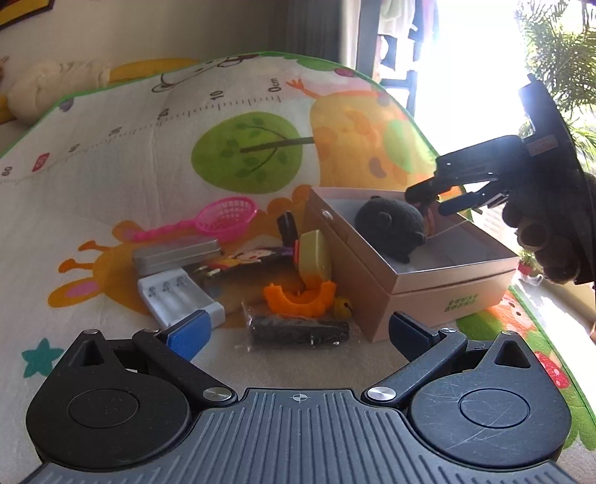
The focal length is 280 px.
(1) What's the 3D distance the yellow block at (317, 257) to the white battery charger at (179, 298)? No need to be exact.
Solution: 13 centimeters
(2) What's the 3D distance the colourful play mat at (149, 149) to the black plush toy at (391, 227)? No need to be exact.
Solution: 36 centimeters
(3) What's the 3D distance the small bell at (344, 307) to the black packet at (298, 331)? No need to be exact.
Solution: 5 centimeters
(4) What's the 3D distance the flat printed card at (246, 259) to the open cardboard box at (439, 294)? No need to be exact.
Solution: 17 centimeters
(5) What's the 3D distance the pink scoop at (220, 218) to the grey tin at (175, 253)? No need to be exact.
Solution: 10 centimeters
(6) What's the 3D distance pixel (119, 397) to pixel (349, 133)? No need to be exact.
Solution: 46 centimeters
